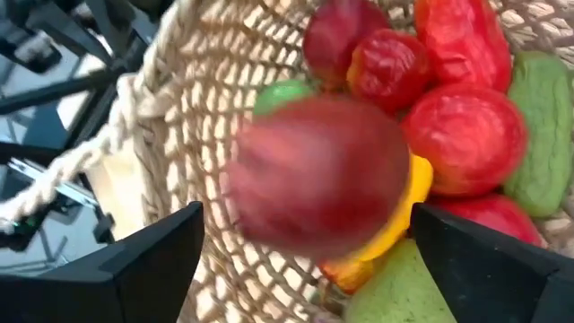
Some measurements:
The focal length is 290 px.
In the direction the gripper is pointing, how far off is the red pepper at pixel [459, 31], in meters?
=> 0.147 meters
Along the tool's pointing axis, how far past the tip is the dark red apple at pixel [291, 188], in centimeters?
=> 1.5 centimeters
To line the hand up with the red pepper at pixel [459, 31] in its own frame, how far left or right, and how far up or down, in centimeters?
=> Right by 12.3 centimeters, up by 7.2 centimeters
